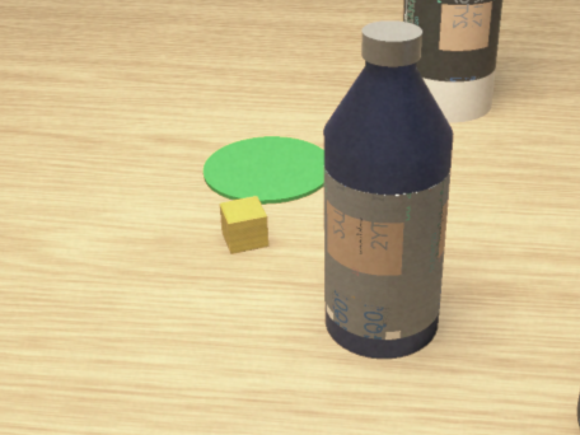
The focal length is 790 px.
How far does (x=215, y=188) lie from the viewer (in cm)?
61.5

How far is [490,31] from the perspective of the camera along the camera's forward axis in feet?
2.201

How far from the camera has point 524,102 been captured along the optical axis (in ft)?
2.429

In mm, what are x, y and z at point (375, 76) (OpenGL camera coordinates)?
(42, 70, -389)

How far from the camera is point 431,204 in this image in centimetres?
40.9

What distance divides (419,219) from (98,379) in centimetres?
19.8

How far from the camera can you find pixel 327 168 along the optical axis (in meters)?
0.417

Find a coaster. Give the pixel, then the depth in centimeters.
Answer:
(266, 169), 63.7 centimeters

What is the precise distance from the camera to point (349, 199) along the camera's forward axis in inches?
16.10

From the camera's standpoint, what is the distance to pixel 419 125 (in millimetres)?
390

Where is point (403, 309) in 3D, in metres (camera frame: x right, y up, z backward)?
(0.063, -0.051, -0.440)

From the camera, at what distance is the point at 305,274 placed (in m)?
0.528

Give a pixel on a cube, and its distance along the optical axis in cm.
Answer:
[244, 224], 53.8 cm

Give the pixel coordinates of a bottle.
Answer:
[386, 201]

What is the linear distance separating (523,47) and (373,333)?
0.528 m
